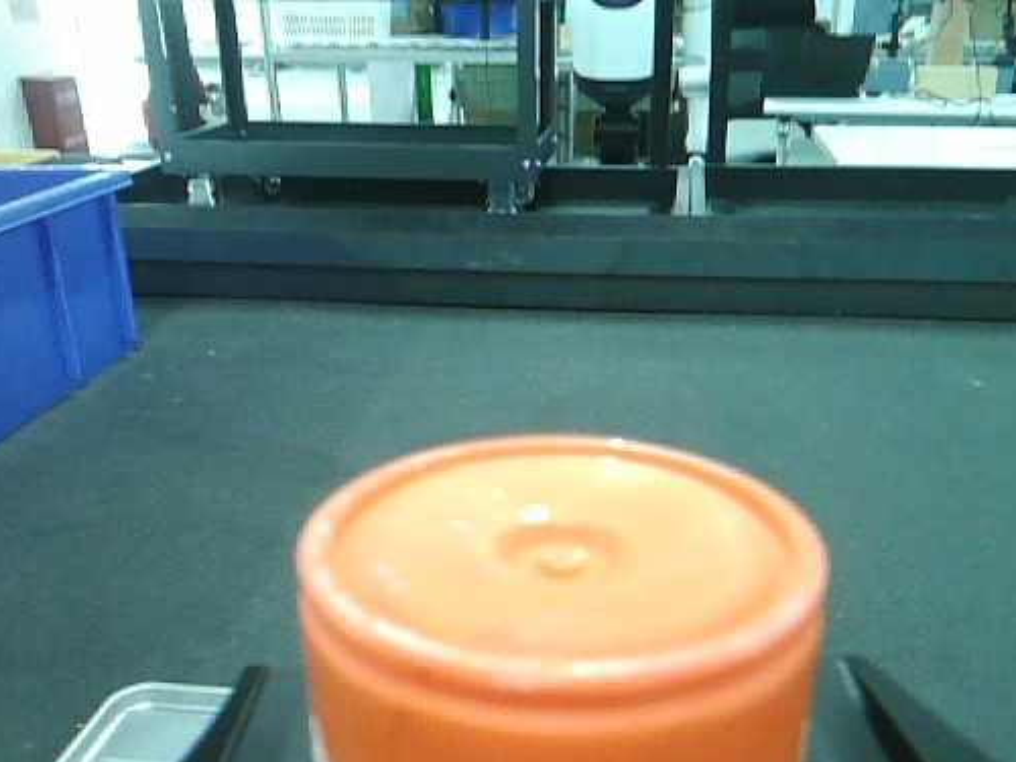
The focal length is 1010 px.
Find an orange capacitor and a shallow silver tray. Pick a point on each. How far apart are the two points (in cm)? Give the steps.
Orange capacitor: at (561, 628), depth ≈ 7.2 cm
Shallow silver tray: at (141, 732), depth ≈ 48.6 cm
Gap in the image plane ≈ 22.9 cm
Depth gap = 48.6 - 7.2 = 41.4 cm
Distance = √(gap in the image plane² + depth gap²) = √(22.9² + 41.4²) = 47.3 cm
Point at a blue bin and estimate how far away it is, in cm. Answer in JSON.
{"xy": [9, 275], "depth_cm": 77.4}
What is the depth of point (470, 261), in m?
1.058
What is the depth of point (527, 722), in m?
0.068
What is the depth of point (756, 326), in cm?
100.5
